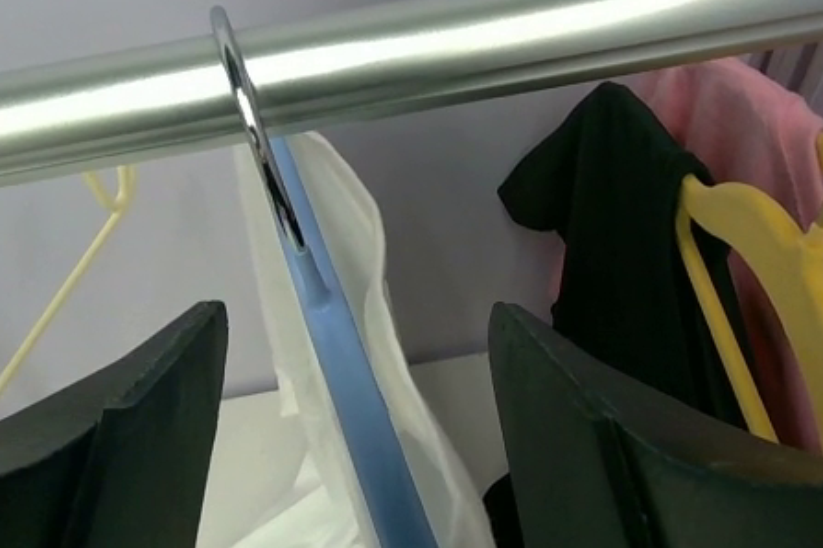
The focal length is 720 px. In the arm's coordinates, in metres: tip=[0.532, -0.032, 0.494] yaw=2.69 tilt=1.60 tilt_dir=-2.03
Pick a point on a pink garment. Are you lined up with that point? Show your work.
Pink garment: at (752, 131)
Where the gripper would land if lowered straight down: (372, 379)
Offset right in the picture ~ 0.150 m
Offset up in the picture ~ 0.136 m
Picture right, in the arm's axes = (cos(yaw), sin(yaw)) = (cos(2.69), sin(2.69)) = (-0.900, 0.436)
Picture up, in the arm's axes = (-sin(yaw), cos(yaw)) = (-0.436, -0.900)
Move = offset right * picture right + offset up * picture up = 0.150 * (-0.900, 0.436) + 0.136 * (-0.436, -0.900) = (-0.194, -0.057) m
New position = tip + move = (0.532, -0.032) + (-0.194, -0.057) = (0.338, -0.089) m
Length of the move = sqrt((-0.194)**2 + (-0.057)**2) = 0.202 m
Lined up (within 0.02 m)? 0.202 >= 0.02, so no
